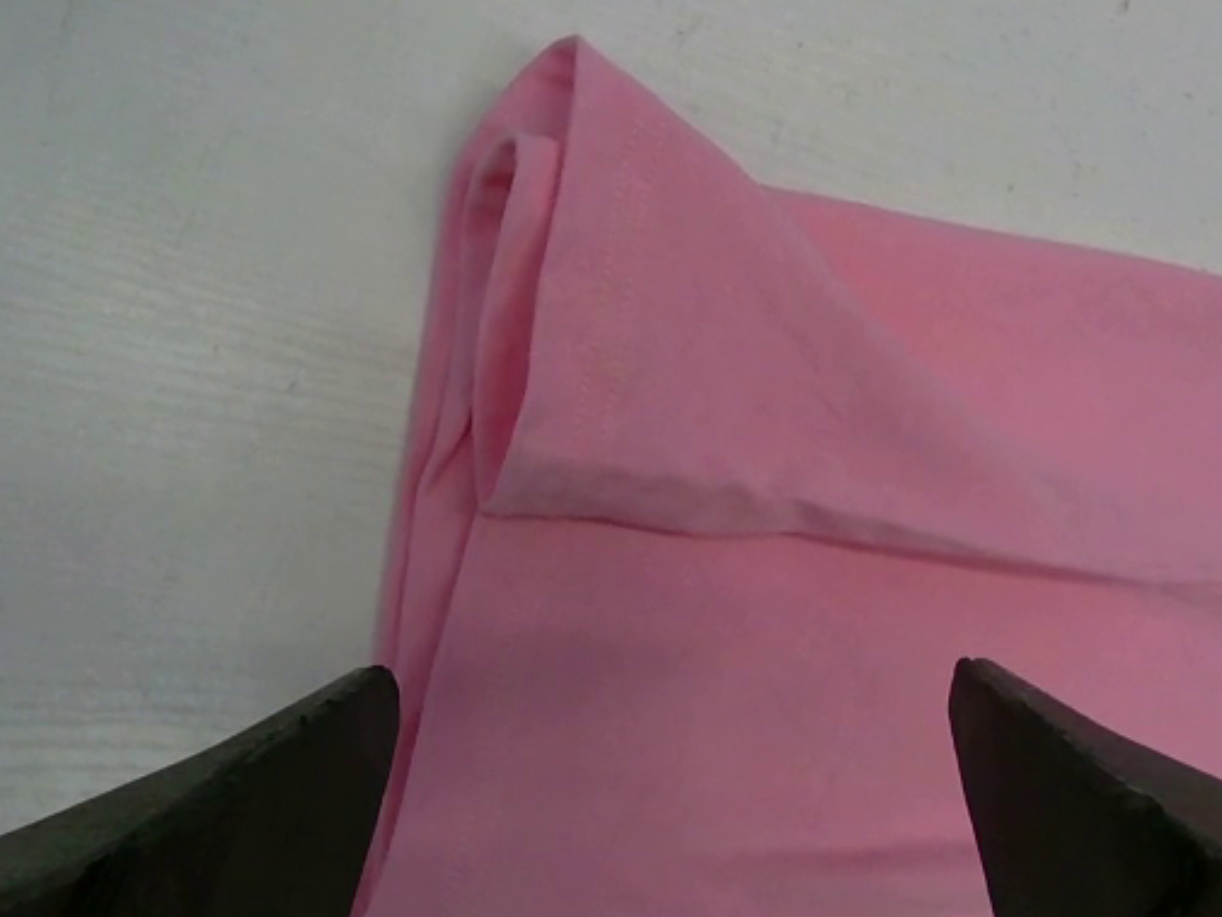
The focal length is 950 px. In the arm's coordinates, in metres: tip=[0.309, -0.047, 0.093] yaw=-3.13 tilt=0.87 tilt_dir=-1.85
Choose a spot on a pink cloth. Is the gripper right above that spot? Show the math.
Pink cloth: at (763, 453)
Spot straight below the gripper: (575, 617)
Error right in the picture: about 0.038 m
Error up in the picture: about 0.039 m
Picture right, in the arm's axes = (cos(yaw), sin(yaw)) = (cos(-3.13), sin(-3.13)) = (-1.000, -0.012)
Picture up, in the arm's axes = (-sin(yaw), cos(yaw)) = (0.012, -1.000)
Move = error right * picture right + error up * picture up = 0.038 * (-1.000, -0.012) + 0.039 * (0.012, -1.000) = (-0.038, -0.039) m
Goal = tip + move = (0.309, -0.047) + (-0.038, -0.039) = (0.271, -0.086) m
Length of the move = sqrt((-0.038)^2 + (-0.039)^2) = 0.054 m
Lined up (within 0.02 m)? 0.054 >= 0.02, so no
